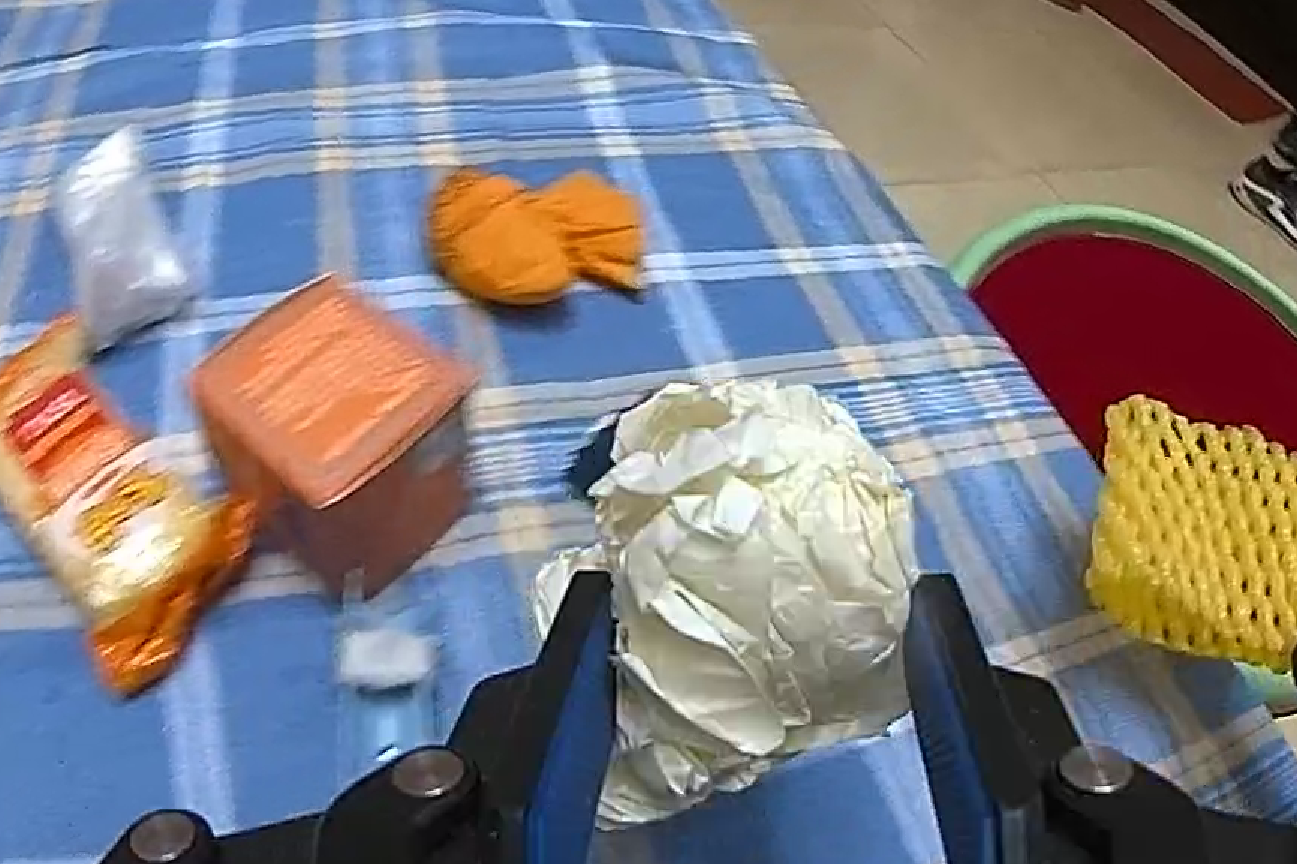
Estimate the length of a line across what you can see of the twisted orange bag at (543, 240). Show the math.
Actual size ≈ 6.7 cm
Edge pixels: (425, 237), (644, 243)
Apparent size = √((644 - 425)² + (243 - 237)²) = 219 px
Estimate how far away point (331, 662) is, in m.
0.18
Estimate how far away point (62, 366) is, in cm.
18.1
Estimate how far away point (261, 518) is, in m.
0.18
